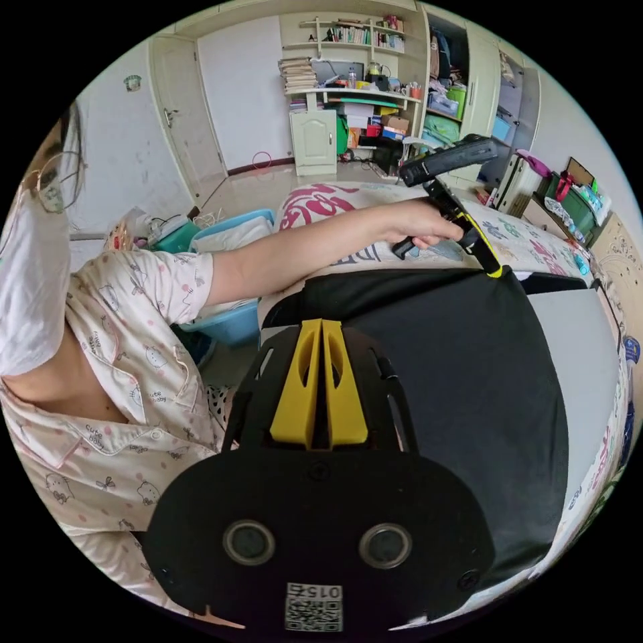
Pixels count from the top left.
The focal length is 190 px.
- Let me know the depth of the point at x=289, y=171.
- 1.652 metres
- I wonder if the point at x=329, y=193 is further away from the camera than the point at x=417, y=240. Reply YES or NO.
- YES
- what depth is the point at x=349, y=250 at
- 0.226 metres
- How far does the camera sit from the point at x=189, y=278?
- 0.213 metres
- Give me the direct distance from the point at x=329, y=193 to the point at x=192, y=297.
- 0.331 metres
